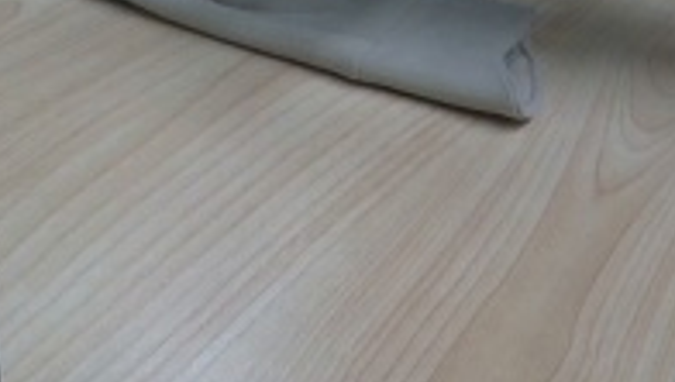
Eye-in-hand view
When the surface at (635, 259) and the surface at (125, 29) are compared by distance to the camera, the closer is the surface at (635, 259).
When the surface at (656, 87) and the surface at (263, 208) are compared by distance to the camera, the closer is the surface at (263, 208).
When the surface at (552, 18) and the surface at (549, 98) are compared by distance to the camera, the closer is the surface at (549, 98).
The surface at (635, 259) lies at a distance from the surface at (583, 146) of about 2.1 in.
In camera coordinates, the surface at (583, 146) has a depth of 9.9 in.
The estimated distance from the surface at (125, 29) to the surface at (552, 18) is 6.9 in.
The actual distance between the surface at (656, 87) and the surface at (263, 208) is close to 6.6 in.
